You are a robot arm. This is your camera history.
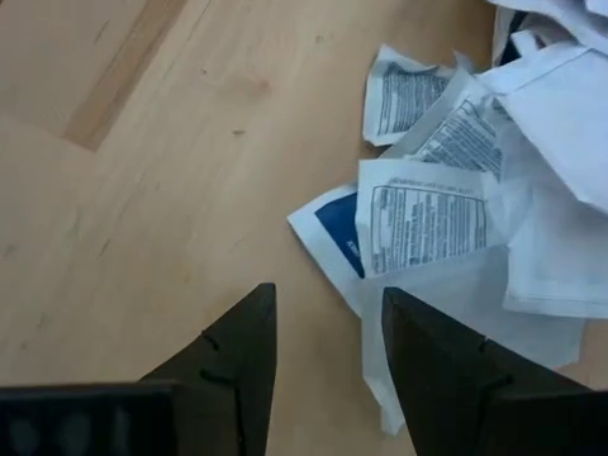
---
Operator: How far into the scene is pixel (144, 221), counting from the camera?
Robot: Around 4.8 inches
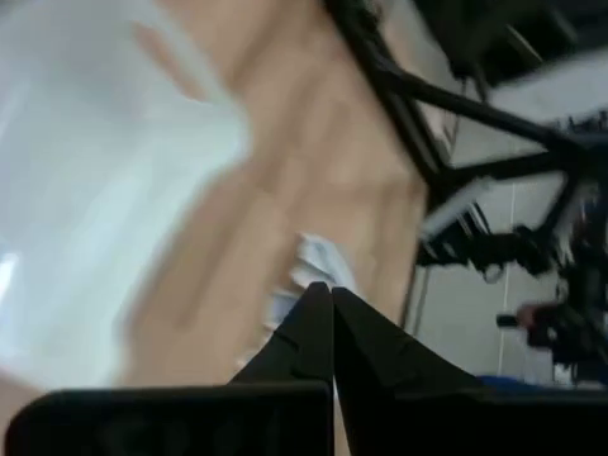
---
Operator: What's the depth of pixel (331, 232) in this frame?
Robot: Around 19.1 inches
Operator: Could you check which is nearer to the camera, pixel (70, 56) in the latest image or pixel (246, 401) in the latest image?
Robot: Pixel (246, 401) in the latest image
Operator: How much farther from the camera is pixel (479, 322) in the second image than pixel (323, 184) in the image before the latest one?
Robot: 123.0 inches
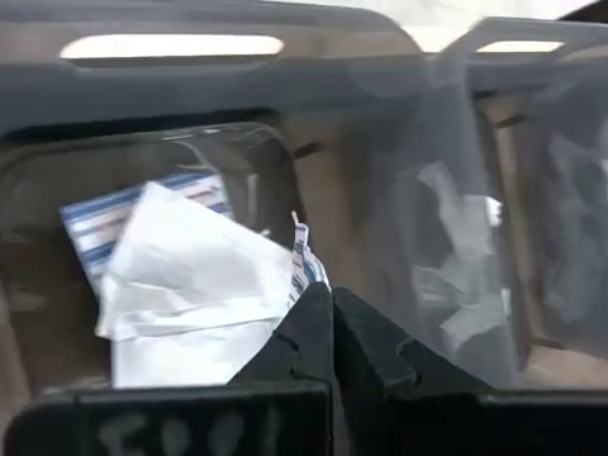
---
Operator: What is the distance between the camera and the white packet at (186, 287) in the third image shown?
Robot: Around 5.8 inches
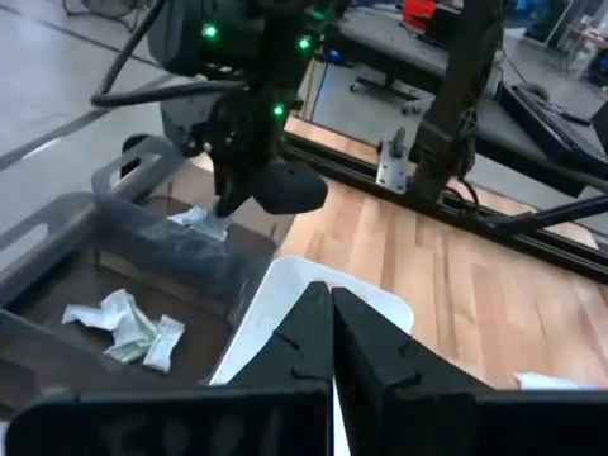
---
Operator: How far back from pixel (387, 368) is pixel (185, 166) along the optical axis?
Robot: Around 19.5 inches
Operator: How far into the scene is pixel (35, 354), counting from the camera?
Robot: Around 11.0 inches
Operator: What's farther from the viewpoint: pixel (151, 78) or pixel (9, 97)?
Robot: Pixel (151, 78)
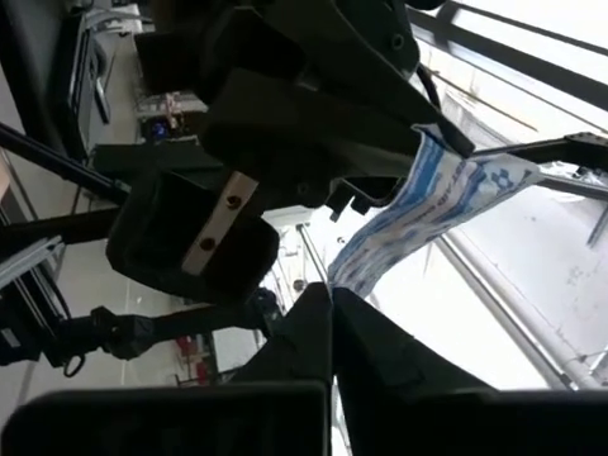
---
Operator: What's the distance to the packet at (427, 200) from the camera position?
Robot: Around 3.9 inches
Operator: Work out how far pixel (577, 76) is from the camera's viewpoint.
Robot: Around 53.4 inches
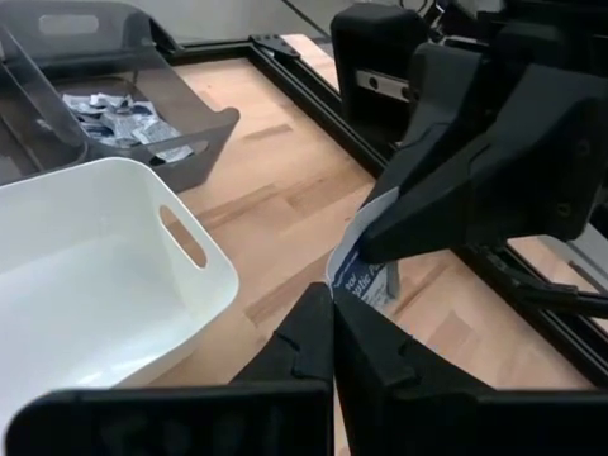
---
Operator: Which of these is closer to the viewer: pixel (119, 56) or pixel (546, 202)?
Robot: Pixel (546, 202)
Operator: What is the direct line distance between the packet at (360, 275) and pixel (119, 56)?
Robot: Around 17.6 inches
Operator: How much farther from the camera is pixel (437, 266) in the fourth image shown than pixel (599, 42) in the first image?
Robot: 17.8 inches
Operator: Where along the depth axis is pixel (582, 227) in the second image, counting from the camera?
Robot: Around 30.5 inches
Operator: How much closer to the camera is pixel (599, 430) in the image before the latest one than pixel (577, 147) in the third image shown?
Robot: 7.8 inches
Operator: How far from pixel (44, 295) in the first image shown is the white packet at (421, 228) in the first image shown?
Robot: Around 4.3 inches
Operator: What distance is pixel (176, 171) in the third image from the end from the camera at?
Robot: Around 21.6 inches
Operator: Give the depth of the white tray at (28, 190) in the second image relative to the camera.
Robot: Around 9.5 inches
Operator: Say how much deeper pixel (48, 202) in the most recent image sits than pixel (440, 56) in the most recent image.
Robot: Around 4.7 inches
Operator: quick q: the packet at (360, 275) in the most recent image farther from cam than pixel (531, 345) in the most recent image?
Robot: No
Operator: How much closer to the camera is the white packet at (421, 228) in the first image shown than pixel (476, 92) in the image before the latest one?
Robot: 98.3 inches
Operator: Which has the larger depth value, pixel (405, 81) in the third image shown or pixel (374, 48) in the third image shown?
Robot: Pixel (405, 81) in the third image shown
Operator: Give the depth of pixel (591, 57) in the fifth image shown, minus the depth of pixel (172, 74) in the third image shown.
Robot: 48.6 inches
